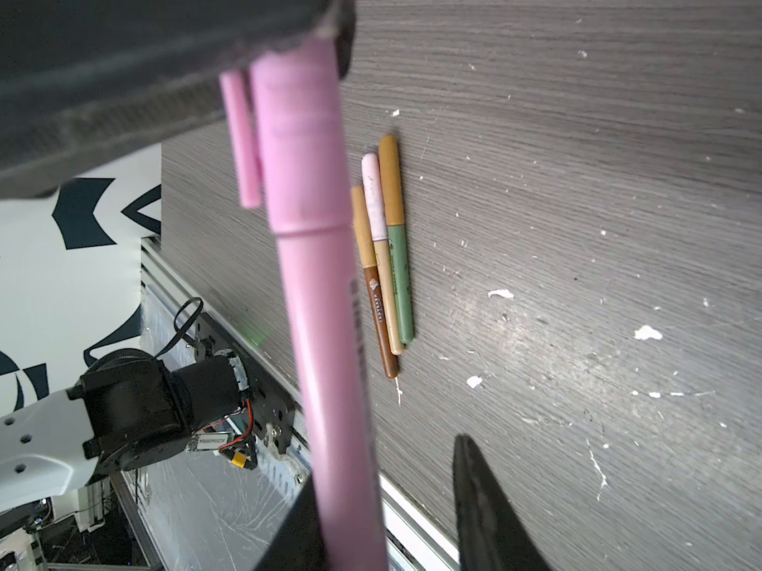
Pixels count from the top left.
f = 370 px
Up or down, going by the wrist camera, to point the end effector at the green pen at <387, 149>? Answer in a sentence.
Go up to aim at the green pen at <387, 149>.
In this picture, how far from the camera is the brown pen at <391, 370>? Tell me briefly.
Estimated at 283 mm.
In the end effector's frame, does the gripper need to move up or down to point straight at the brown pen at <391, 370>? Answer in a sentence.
In the gripper's frame, the vertical direction toward the brown pen at <391, 370> is down.
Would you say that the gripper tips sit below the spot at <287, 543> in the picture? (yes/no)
No.
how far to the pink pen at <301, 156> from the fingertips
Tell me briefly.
Roughly 76 mm.
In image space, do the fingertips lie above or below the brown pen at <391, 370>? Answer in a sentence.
In the image, the fingertips are below the brown pen at <391, 370>.
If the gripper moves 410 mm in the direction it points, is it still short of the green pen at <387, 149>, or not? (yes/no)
No
